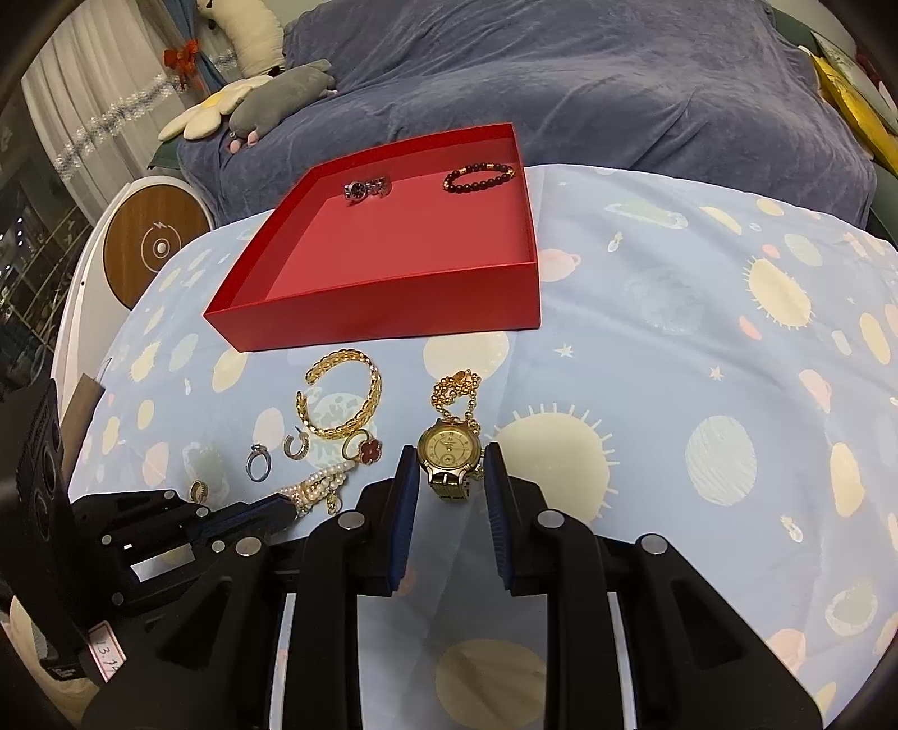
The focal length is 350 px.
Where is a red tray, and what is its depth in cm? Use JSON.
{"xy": [393, 292], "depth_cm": 18.3}
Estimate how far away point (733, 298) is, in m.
0.17
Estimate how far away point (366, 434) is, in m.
0.19
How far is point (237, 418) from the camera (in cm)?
21.6
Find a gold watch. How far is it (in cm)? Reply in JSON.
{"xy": [449, 450], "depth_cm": 12.2}
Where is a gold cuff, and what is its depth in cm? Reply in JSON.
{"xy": [342, 401], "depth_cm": 20.3}
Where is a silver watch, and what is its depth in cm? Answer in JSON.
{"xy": [366, 188], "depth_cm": 34.6}
